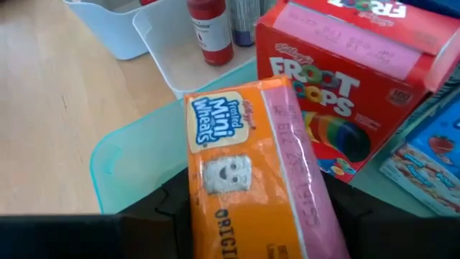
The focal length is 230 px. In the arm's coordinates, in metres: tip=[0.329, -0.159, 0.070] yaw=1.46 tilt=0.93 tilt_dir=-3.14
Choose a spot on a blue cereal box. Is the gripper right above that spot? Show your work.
Blue cereal box: pixel (424, 158)
Going straight down, the gripper lands at: (251, 167)
Error right in the picture ≈ 0.100 m
Error up in the picture ≈ 0.015 m
Picture right, in the arm's axes = (cos(yaw), sin(yaw)) = (cos(1.46), sin(1.46)) = (0.111, 0.994)
Picture up, in the arm's axes = (-sin(yaw), cos(yaw)) = (-0.994, 0.111)
Move = error right × picture right + error up × picture up = 0.100 × (0.111, 0.994) + 0.015 × (-0.994, 0.111) = (-0.004, 0.101) m
Goal = tip + move = (0.329, -0.159) + (-0.004, 0.101) = (0.325, -0.058) m
Length of the move = √((-0.004)² + 0.101²) = 0.101 m
Lined up (within 0.02 m)? 0.101 ≥ 0.02, so no
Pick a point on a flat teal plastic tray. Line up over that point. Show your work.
Flat teal plastic tray: pixel (123, 155)
Going straight down, the gripper lands at: (251, 167)
Error right in the picture ≈ -0.087 m
Error up in the picture ≈ 0.025 m
Picture right, in the arm's axes = (cos(yaw), sin(yaw)) = (cos(1.46), sin(1.46)) = (0.111, 0.994)
Picture up, in the arm's axes = (-sin(yaw), cos(yaw)) = (-0.994, 0.111)
Move = error right × picture right + error up × picture up = -0.087 × (0.111, 0.994) + 0.025 × (-0.994, 0.111) = (-0.035, -0.084) m
Goal = tip + move = (0.329, -0.159) + (-0.035, -0.084) = (0.294, -0.243) m
Length of the move = √((-0.035)² + (-0.084)²) = 0.091 m
Lined up already (within 0.02 m)? 0.091 ≥ 0.02, so no
